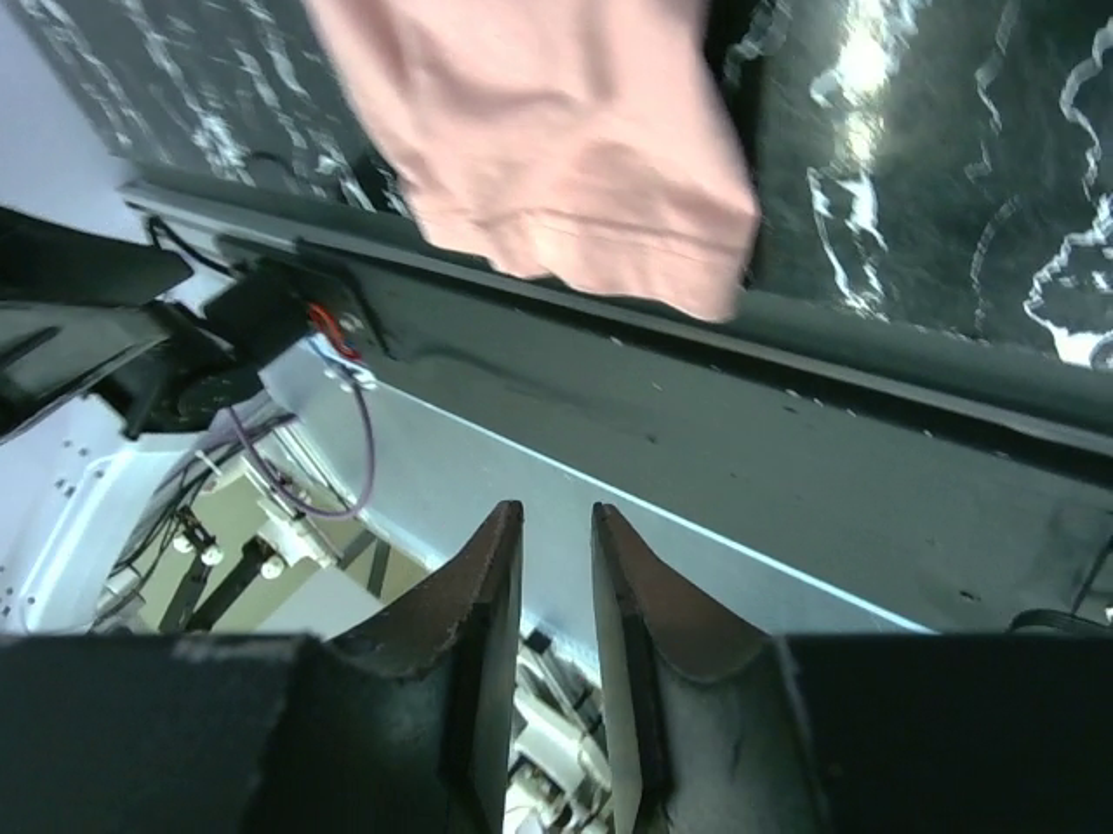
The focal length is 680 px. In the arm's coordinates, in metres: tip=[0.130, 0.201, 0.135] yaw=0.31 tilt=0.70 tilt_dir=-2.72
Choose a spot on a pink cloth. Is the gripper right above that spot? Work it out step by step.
Pink cloth: at (559, 139)
Going straight down, the gripper lands at: (825, 225)
Gap right in the image ≈ -0.083 m
Gap up in the image ≈ 0.010 m
Image right, in the arm's axes = (cos(yaw), sin(yaw)) = (cos(0.31), sin(0.31)) = (0.952, 0.305)
Image up, in the arm's axes = (-sin(yaw), cos(yaw)) = (-0.305, 0.952)
Move = gap right × image right + gap up × image up = -0.083 × (0.952, 0.305) + 0.010 × (-0.305, 0.952) = (-0.082, -0.016) m
Target = tip + move = (0.130, 0.201) + (-0.082, -0.016) = (0.048, 0.185) m
Distance to move = √((-0.082)² + (-0.016)²) = 0.084 m
Lined up (within 0.02 m)? 0.084 ≥ 0.02, so no
